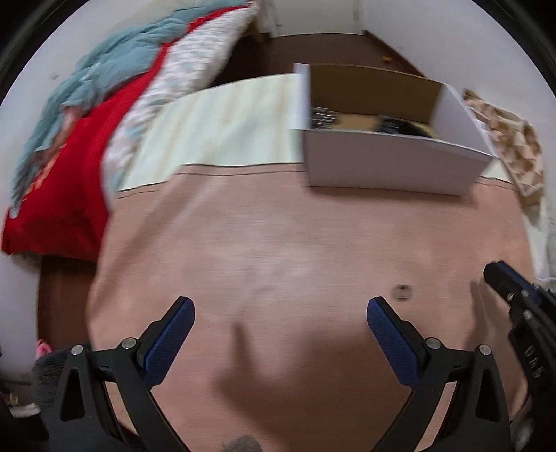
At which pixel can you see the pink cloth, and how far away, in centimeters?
(278, 243), 18.1 centimeters

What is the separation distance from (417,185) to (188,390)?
0.28 metres

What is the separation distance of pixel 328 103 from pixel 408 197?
0.473 ft

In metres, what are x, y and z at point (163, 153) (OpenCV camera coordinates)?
(-0.165, -0.117, 0.254)

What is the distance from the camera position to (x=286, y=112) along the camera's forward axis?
0.24m

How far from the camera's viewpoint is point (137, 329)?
0.552 ft

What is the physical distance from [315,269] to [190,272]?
4.41 inches

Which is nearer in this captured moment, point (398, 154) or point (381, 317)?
point (381, 317)

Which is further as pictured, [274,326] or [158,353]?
[274,326]

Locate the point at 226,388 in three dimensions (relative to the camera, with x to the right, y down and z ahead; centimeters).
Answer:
(-4.5, 12.7, 14.1)

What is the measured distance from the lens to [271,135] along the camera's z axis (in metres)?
0.23

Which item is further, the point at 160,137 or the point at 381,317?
the point at 160,137

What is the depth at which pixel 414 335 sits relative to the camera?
0.226ft

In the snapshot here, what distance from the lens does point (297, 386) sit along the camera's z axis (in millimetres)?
136

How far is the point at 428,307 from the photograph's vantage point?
140 millimetres

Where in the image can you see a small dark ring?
[403,291]

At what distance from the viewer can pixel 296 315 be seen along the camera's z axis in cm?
15.8

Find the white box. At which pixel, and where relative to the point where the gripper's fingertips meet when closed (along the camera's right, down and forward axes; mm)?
[393, 167], offset (93, -91, 20)

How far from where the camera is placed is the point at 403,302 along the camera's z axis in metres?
0.15

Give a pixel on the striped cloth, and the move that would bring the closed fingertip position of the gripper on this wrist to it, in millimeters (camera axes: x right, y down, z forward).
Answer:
[222, 128], offset (-74, -175, 118)

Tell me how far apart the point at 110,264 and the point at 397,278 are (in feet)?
0.99

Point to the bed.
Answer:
[59, 174]
